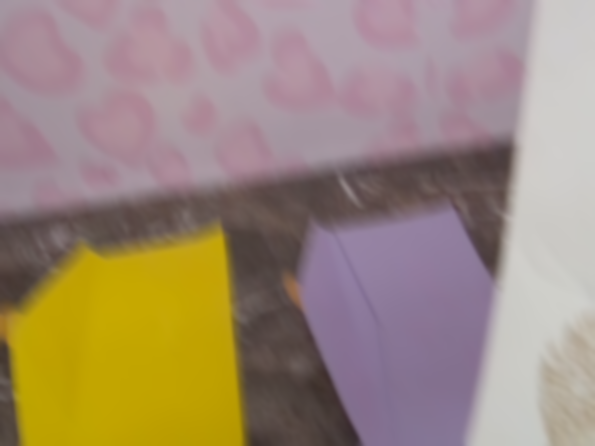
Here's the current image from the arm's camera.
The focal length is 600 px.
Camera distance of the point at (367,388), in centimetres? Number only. 39
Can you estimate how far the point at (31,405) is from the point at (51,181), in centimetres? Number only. 28
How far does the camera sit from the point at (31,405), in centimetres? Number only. 38
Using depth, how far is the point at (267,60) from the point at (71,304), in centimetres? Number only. 26
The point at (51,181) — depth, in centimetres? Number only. 60
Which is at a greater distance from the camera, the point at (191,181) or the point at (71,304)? point at (191,181)
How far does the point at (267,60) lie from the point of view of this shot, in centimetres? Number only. 55
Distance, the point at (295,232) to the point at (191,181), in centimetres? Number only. 16
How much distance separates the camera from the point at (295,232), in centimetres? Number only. 52
